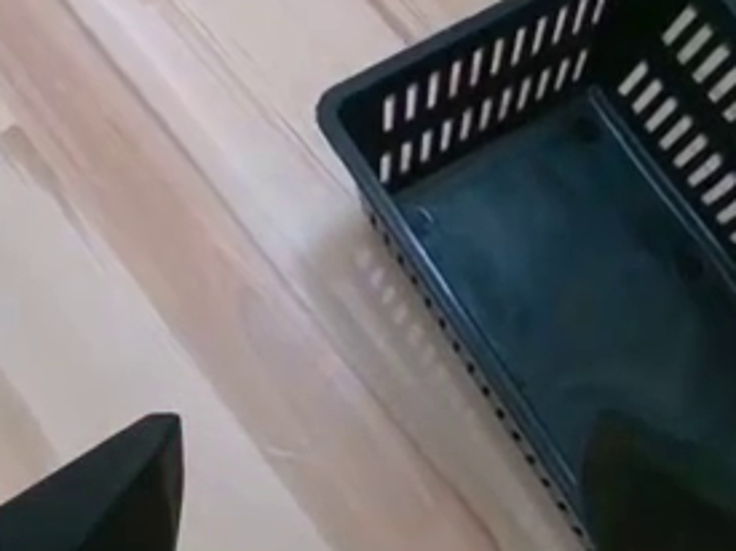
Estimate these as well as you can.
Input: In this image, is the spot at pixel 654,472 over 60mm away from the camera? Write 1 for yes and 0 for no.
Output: 1
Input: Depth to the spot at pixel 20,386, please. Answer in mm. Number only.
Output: 230
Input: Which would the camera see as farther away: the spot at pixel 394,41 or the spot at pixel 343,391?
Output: spot at pixel 394,41
